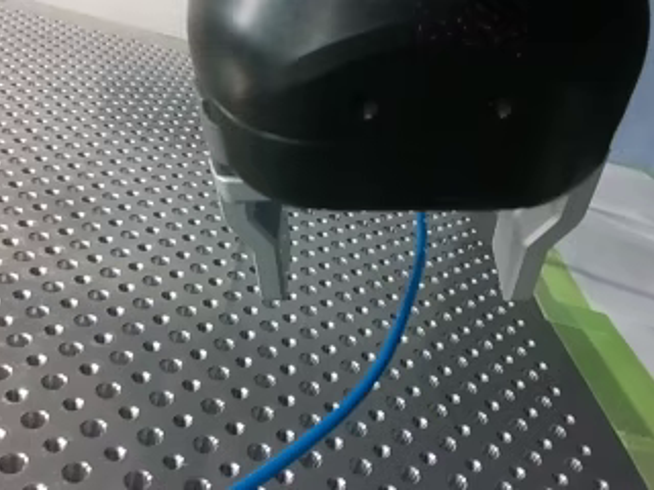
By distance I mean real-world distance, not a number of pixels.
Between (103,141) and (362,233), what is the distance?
192 millimetres

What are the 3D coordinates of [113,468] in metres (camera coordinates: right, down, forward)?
(-0.072, 0.076, 0.212)

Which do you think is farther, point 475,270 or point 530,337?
point 475,270

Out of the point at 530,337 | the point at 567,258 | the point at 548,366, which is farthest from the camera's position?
the point at 567,258

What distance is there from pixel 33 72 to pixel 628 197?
62.4 centimetres

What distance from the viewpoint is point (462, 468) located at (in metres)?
0.251

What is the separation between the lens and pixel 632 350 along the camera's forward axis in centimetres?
37.7

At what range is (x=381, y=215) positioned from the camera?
1.492 ft

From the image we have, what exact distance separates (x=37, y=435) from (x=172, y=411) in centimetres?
4.7

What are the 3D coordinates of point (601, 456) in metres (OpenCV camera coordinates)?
(0.126, 0.097, 0.280)

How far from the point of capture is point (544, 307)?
1.297 feet

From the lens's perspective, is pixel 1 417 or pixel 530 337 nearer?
pixel 1 417

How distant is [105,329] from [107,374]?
0.029m

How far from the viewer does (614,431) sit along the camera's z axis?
299mm

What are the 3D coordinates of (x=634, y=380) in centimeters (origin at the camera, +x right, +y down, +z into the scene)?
(17.4, 7.7, 34.5)

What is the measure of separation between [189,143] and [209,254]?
0.160m

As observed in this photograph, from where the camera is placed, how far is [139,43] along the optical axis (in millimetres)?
688

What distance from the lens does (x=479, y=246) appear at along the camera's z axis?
452mm

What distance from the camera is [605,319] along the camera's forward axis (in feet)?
1.323

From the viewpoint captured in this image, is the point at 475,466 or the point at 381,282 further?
the point at 381,282

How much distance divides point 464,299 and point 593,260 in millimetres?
183

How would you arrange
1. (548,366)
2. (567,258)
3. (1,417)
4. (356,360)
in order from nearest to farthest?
(1,417) < (356,360) < (548,366) < (567,258)

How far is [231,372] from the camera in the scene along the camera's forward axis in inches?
10.51
